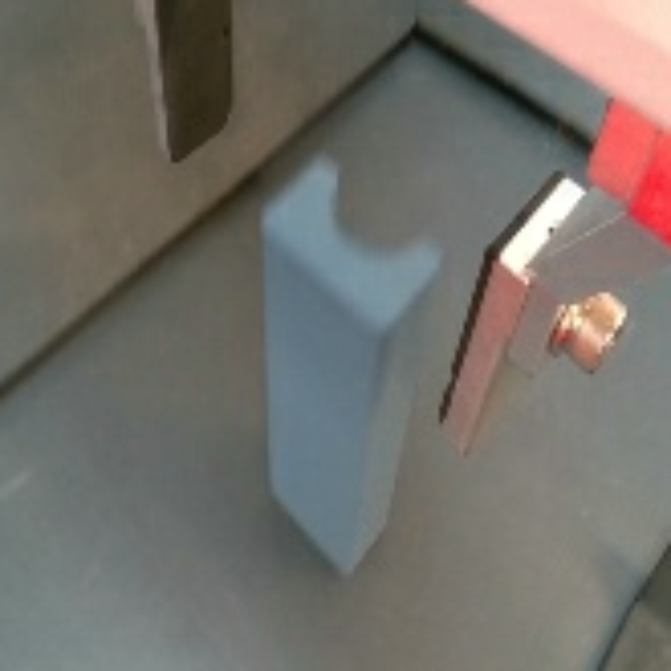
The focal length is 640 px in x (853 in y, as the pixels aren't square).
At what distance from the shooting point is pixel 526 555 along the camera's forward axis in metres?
0.226

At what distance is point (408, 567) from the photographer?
0.723 ft

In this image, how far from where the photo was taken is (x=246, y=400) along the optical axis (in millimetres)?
249

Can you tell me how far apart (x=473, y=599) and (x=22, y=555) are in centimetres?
15.7

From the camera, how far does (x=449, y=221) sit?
303mm

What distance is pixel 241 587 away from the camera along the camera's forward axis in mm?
213

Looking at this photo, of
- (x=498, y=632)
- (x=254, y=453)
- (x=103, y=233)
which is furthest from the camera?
(x=103, y=233)

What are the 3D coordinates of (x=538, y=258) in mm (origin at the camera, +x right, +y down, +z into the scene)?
(33, -9, 107)

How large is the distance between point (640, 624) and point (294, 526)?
115 millimetres

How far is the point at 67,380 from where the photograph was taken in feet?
0.816

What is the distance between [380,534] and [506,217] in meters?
0.139

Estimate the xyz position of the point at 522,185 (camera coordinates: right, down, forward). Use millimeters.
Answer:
(89, -54, 318)

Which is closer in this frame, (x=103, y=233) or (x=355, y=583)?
(x=355, y=583)

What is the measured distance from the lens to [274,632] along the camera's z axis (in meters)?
0.206

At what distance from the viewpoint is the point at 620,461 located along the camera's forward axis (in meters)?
0.247

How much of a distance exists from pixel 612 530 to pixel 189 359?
16.6 centimetres

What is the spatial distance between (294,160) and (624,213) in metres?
0.236

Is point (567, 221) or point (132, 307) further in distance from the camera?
point (132, 307)

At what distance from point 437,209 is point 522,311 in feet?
0.655

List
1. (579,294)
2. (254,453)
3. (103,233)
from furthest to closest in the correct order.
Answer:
(103,233) > (254,453) > (579,294)

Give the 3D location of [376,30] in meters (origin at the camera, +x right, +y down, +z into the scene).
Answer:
(0.021, -0.121, 0.347)

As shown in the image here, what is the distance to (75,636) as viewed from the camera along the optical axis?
200 millimetres

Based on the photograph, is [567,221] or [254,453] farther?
[254,453]
